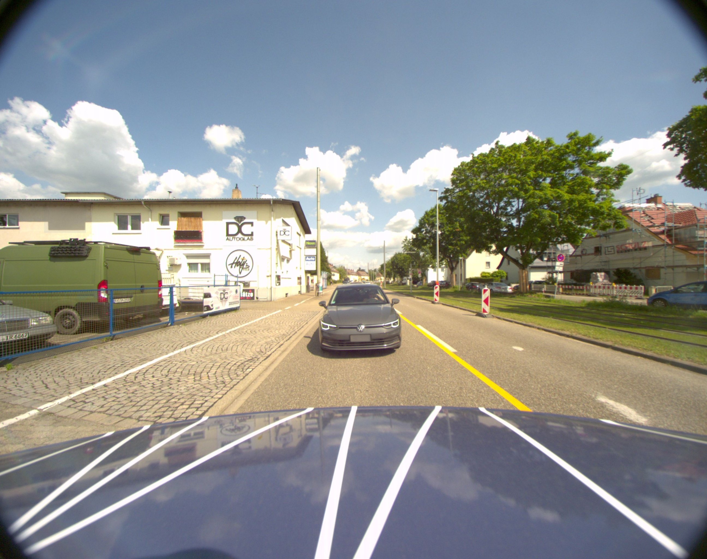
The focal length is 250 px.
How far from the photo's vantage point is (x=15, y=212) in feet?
58.8

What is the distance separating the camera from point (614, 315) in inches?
454

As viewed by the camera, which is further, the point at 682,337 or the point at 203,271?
the point at 203,271

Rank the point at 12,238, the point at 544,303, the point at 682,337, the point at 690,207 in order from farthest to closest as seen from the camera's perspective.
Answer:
the point at 690,207 → the point at 12,238 → the point at 544,303 → the point at 682,337

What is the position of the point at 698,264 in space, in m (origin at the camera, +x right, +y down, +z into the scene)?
(30.46, -1.60, 22.03)

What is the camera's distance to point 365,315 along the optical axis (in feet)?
17.7

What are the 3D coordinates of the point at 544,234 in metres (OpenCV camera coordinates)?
(17.86, -4.46, 23.41)

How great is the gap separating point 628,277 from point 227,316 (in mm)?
36311

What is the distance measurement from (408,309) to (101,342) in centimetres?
1209

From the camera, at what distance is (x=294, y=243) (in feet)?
76.2

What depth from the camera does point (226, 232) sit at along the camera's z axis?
58.6ft

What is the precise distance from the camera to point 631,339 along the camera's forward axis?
274 inches

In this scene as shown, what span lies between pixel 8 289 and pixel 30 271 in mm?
787

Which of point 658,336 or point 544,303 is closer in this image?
point 658,336

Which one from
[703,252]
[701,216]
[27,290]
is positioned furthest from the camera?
[701,216]

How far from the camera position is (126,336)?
644 centimetres

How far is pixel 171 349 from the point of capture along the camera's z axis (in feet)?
19.3

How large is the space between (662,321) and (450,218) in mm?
17274

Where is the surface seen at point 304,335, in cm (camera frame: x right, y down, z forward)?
(-159, 167, 783)

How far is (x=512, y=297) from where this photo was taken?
2175 centimetres

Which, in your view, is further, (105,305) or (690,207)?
(690,207)

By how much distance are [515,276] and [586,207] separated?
97.3 ft

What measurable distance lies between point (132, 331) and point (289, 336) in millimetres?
5180
